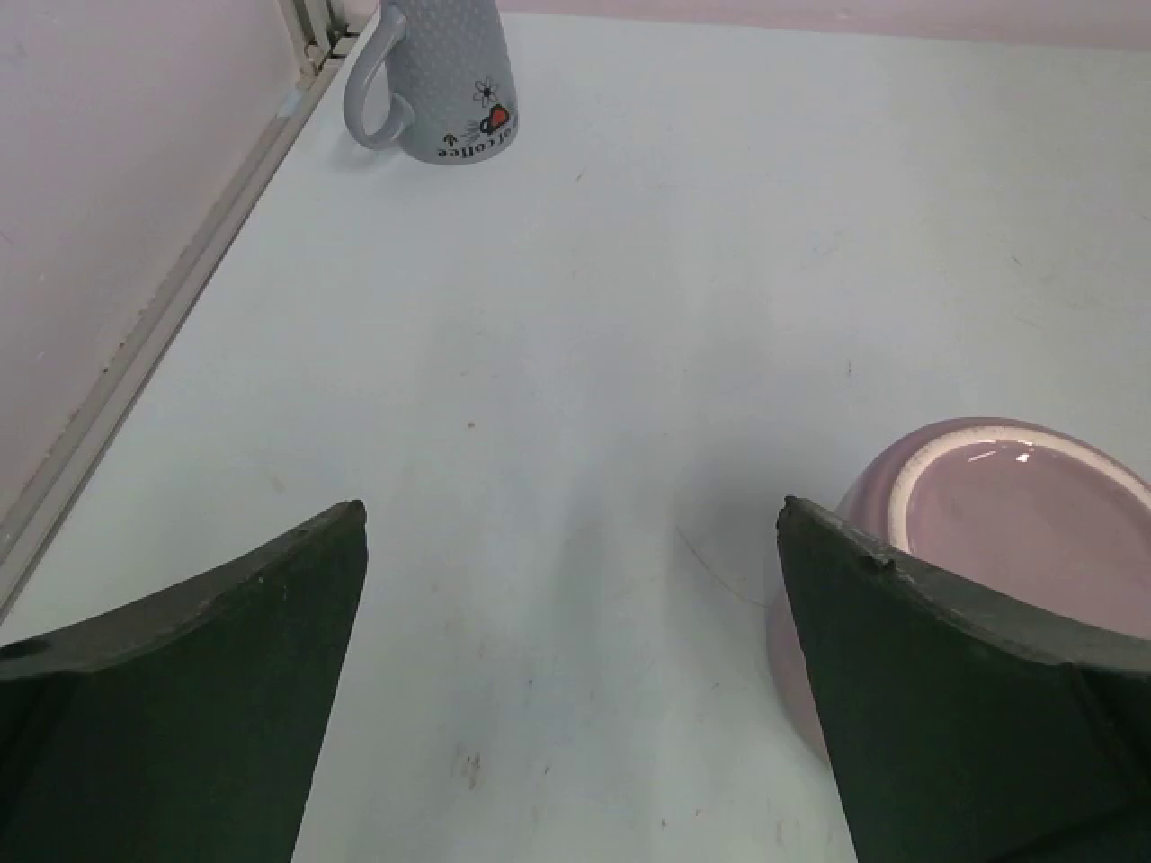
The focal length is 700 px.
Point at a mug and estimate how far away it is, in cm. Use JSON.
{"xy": [454, 112], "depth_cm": 35.4}
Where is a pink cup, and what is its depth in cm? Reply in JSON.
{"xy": [1009, 504], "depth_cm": 17.1}
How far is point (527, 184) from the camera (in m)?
0.367
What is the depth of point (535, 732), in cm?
21.6
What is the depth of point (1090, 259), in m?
0.335
